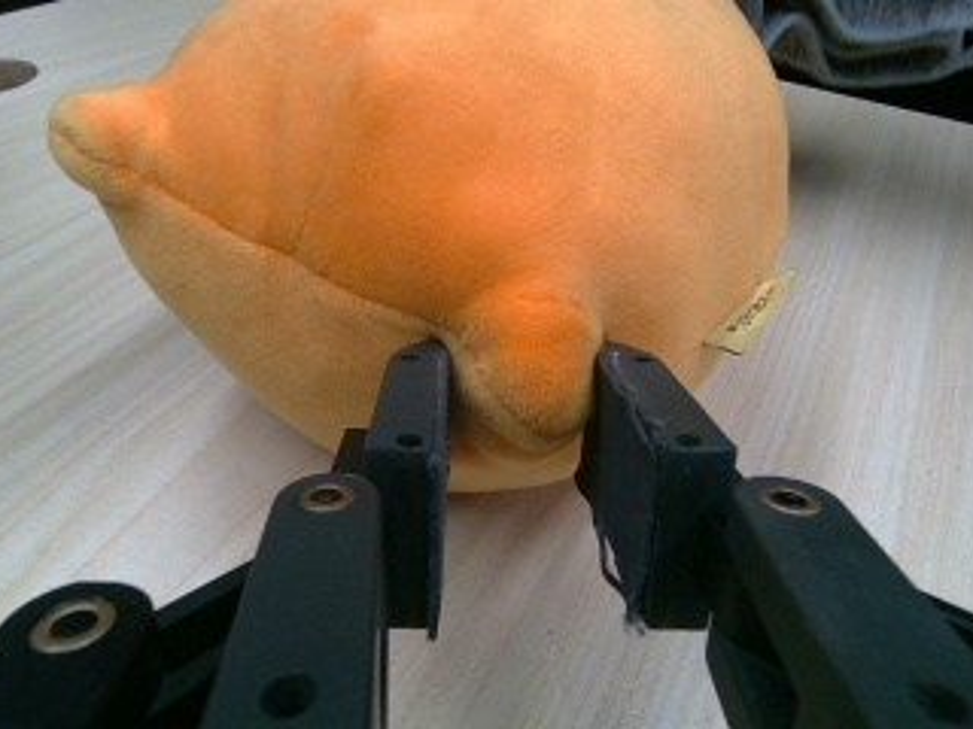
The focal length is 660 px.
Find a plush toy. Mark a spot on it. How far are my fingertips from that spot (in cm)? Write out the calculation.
Where the fingertips would meet: at (518, 408), depth ≈ 11.4 cm
Plush toy: at (393, 174), depth ≈ 10.5 cm
Forward = object depth - fingertip depth = 10.5 - 11.4 = -0.9 cm
Right of the fingertips ≈ -2.0 cm
Down from the fingertips ≈ -3.8 cm
Straight-line distance = √(forward² + right² + down²) = √((-0.9)² + (-2.0)² + (-3.8)²) = 4.4 cm
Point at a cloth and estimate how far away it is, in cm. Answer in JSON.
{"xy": [862, 44], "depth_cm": 21.9}
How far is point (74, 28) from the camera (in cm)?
37.3
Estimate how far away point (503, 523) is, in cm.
14.7
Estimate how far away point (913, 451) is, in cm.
16.7
